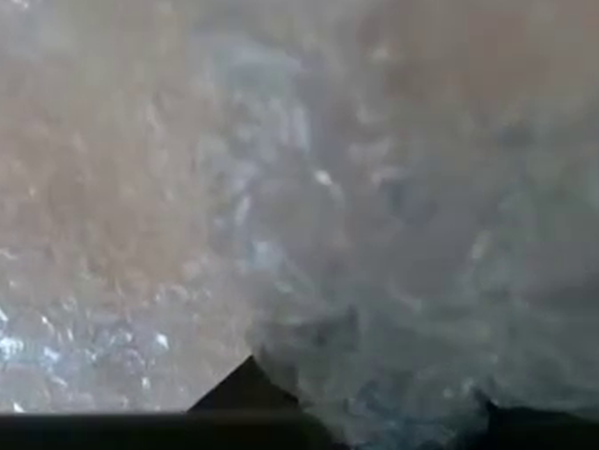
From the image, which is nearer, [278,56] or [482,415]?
[482,415]

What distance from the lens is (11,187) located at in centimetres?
16.5

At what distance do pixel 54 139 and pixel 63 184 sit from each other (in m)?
0.01

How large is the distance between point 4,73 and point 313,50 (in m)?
0.09

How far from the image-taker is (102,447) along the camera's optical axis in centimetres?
3.5

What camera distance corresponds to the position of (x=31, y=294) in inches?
6.67

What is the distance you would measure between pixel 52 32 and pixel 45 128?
0.087ft

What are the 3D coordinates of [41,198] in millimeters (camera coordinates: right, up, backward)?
(-72, 8, -165)

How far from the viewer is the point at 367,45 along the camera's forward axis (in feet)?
0.51

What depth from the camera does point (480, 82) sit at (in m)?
0.15

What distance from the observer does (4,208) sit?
166 millimetres

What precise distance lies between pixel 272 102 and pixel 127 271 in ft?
0.21

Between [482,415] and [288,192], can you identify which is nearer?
[482,415]

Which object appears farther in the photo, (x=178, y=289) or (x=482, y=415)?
(x=178, y=289)

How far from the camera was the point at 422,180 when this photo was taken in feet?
0.52

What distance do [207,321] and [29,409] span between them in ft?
0.19

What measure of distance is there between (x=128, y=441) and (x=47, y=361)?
0.506ft

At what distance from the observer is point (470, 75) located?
155mm

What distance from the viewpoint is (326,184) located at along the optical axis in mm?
160

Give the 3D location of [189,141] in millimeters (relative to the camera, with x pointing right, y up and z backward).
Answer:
(-31, 23, -162)

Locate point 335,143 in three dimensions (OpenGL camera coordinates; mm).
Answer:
(10, 23, -158)
